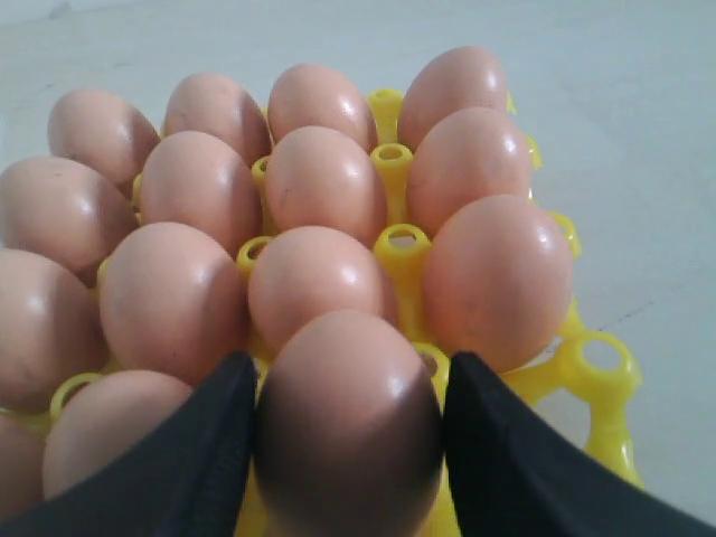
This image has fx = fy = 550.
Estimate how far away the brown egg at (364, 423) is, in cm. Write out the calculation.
True span ≈ 3.5 cm
Edge pixels: (257, 423), (440, 423)
Apparent span = 440 − 257 = 183 px
Depth = focal length × true span ÷ apparent span = 550 × 3.5 ÷ 183 = 10.5 cm
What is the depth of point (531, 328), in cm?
15.3
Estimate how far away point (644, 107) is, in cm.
30.1
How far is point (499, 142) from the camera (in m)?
0.184
